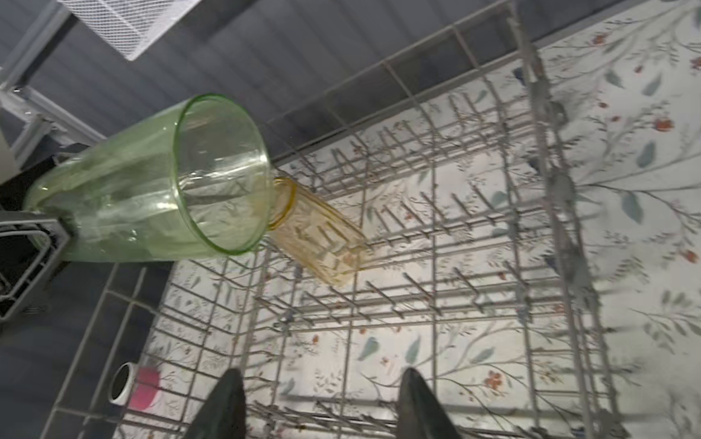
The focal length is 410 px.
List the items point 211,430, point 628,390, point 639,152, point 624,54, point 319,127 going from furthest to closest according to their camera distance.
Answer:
point 319,127
point 624,54
point 639,152
point 628,390
point 211,430

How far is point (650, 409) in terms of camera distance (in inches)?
13.74

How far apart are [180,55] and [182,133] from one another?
0.54m

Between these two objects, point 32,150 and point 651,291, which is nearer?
point 651,291

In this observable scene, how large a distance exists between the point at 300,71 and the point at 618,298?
20.75 inches

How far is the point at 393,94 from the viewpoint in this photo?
701mm

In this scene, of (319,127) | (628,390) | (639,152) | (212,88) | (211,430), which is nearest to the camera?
(211,430)

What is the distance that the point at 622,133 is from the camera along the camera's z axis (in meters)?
0.44

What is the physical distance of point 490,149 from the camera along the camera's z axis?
0.54 metres

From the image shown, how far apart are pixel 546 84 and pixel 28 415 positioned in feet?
3.10

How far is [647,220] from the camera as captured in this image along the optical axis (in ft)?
1.31

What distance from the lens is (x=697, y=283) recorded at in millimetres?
361

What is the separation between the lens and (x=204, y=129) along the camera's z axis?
8.74 inches

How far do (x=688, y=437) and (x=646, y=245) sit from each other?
0.452 feet

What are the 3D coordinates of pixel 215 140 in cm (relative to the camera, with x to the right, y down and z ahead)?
(-8.0, -4.4, 22.9)

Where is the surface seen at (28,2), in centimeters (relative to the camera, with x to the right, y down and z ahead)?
(-53.3, -33.4, 58.9)

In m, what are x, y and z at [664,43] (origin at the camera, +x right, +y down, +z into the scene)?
(0.346, -0.185, 0.455)

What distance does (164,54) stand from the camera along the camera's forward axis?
66.5 centimetres

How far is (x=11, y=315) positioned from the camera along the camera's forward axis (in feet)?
0.79

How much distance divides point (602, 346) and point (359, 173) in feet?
1.30

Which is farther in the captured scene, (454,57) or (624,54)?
(454,57)

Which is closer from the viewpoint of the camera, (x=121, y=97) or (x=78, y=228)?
(x=78, y=228)

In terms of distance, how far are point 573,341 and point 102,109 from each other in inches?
35.28
